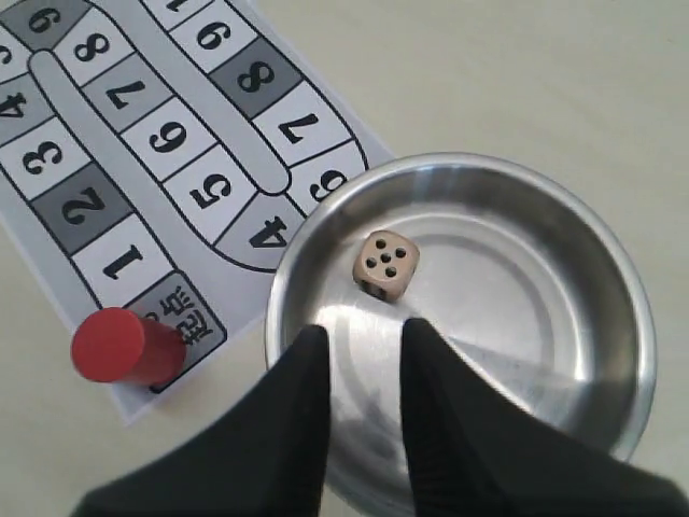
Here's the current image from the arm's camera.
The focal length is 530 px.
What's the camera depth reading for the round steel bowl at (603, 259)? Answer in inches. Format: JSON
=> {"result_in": 10.4}
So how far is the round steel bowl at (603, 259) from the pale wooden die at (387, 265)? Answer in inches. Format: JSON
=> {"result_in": 4.2}
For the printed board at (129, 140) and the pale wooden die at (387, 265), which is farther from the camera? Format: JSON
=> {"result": "printed board"}
